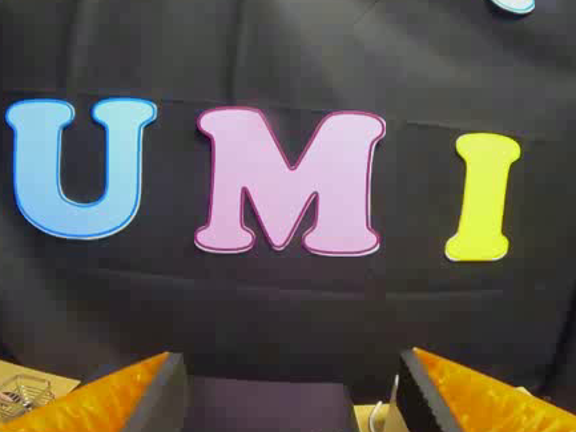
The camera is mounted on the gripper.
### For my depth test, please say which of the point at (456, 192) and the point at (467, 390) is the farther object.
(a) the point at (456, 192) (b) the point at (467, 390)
(a) the point at (456, 192)

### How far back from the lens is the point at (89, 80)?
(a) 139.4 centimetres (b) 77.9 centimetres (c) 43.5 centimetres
(b) 77.9 centimetres

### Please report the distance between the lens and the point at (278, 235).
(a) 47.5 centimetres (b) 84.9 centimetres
(b) 84.9 centimetres

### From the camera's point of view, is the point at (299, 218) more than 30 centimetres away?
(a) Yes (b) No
(a) Yes

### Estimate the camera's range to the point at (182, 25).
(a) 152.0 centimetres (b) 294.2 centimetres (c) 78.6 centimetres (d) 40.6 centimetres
(c) 78.6 centimetres

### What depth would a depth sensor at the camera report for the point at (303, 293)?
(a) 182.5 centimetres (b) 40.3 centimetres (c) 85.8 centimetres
(c) 85.8 centimetres

